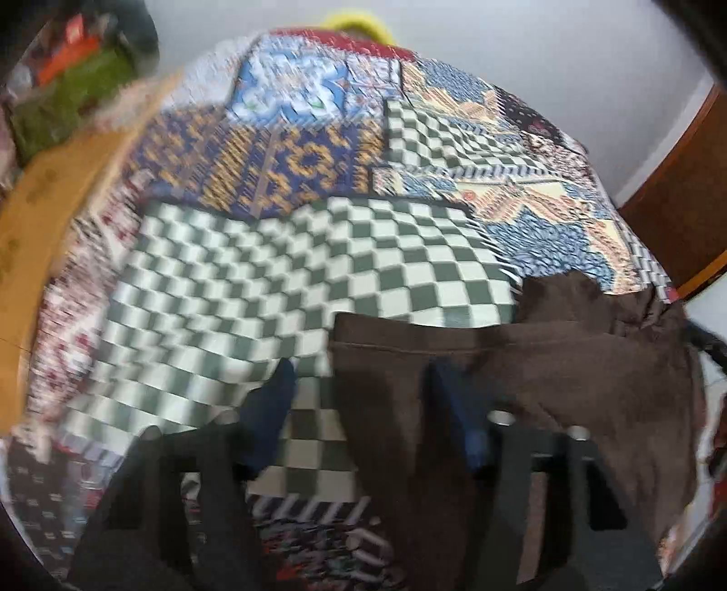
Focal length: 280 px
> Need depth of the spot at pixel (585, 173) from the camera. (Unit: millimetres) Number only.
347
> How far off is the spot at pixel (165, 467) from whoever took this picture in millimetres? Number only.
49
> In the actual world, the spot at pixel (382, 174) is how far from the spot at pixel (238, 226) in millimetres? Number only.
127
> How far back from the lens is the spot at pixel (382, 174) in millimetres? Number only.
220
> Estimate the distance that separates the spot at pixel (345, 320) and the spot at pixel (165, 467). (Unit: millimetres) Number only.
104
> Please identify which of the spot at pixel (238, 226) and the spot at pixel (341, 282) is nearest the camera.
spot at pixel (341, 282)
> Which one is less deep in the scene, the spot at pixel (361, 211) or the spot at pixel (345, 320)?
spot at pixel (345, 320)
